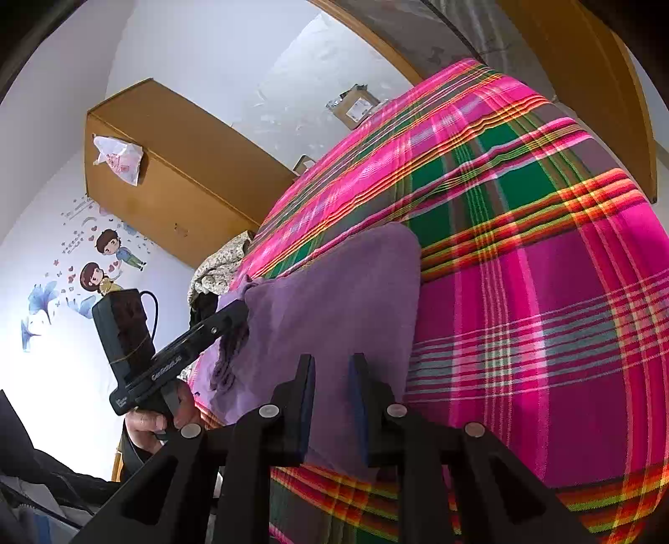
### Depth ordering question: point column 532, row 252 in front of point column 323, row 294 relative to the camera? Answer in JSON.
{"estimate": true}

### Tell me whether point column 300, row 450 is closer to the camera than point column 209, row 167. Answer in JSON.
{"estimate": true}

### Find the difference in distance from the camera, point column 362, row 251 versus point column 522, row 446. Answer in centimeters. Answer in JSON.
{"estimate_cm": 12.1}

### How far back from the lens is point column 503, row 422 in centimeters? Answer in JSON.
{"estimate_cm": 7.6}

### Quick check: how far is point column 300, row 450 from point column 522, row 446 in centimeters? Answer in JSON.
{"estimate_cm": 8.2}

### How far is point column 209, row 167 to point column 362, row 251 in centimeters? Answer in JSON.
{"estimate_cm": 133.9}

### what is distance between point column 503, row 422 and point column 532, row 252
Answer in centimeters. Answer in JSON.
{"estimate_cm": 8.3}

